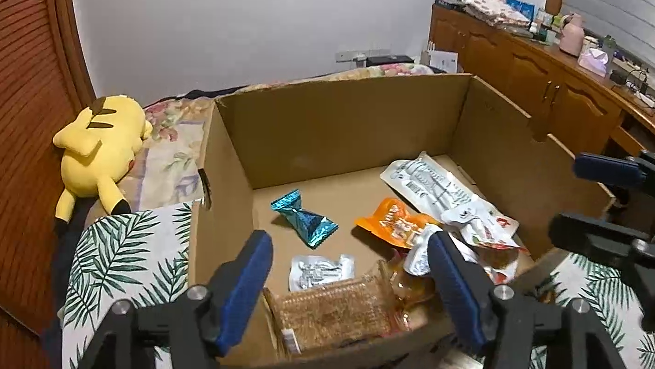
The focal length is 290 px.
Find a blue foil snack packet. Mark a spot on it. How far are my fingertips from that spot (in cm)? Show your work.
Where the fingertips would meet: pixel (351, 235), depth ≈ 13.1 cm
Blue foil snack packet: pixel (313, 228), depth ≈ 27.9 cm
Ahead = object depth - fingertip depth = 27.9 - 13.1 = 14.8 cm
Right of the fingertips ≈ -3.8 cm
Down from the fingertips ≈ 3.3 cm
Straight-line distance = √(ahead² + right² + down²) = √(14.8² + (-3.8)² + 3.3²) = 15.6 cm
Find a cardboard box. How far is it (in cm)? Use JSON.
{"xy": [321, 138], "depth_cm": 31.4}
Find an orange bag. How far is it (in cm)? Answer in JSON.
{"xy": [391, 222], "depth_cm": 28.4}
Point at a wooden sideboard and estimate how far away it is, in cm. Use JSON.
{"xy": [594, 115], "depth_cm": 93.5}
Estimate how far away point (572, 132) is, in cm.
108.0
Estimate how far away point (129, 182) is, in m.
0.626
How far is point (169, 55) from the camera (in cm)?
148.1
